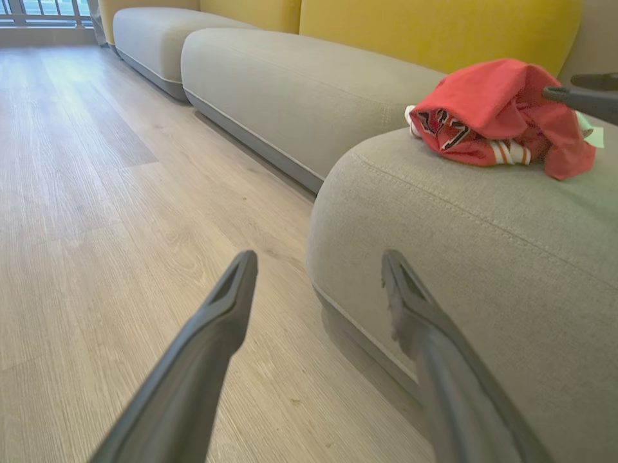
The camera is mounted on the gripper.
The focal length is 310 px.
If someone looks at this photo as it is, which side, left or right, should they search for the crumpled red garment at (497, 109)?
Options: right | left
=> right
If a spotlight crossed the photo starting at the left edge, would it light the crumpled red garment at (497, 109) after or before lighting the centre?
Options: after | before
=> after
